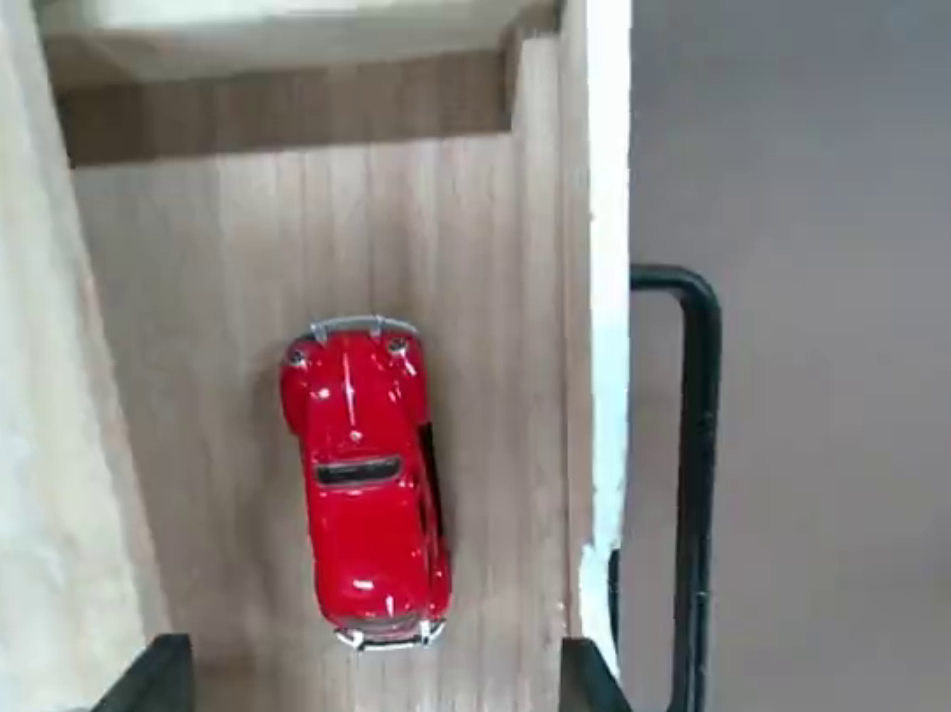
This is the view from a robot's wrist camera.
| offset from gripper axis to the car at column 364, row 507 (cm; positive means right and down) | -0.8, -2.1 |
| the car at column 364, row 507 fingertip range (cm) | 5.8 |
